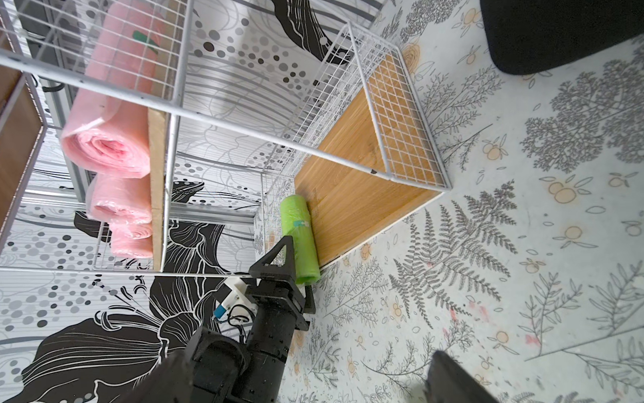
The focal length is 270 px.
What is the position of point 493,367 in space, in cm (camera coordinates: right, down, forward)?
(13.7, 12.5, 22.0)

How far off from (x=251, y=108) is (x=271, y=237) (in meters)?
0.287

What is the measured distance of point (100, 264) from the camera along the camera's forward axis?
24.08 inches

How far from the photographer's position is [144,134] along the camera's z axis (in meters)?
0.181

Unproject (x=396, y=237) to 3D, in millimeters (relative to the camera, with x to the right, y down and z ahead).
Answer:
(87, 39, 321)

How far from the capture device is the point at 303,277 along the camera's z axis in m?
0.427

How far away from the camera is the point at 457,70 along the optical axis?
282 millimetres

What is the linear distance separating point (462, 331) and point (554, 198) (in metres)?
0.124

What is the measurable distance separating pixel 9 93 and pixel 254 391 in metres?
0.410

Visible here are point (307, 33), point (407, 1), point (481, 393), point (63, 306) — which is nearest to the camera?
point (481, 393)

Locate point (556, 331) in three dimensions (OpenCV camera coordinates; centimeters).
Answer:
(16.1, 8.4, 19.1)

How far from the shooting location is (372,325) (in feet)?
1.111

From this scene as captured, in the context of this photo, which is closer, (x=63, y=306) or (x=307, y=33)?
(x=307, y=33)

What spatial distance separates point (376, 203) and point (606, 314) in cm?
20.9

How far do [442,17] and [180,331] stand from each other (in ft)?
2.462

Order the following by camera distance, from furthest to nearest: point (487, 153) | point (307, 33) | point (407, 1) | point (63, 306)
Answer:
point (63, 306) > point (307, 33) > point (407, 1) > point (487, 153)

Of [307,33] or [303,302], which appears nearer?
[303,302]

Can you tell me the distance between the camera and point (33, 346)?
1.610 feet

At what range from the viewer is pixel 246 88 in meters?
0.511

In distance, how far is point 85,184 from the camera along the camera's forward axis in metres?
0.588

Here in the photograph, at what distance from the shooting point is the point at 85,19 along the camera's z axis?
1.225ft

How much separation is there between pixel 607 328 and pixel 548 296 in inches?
1.22

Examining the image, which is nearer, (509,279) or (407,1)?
(509,279)
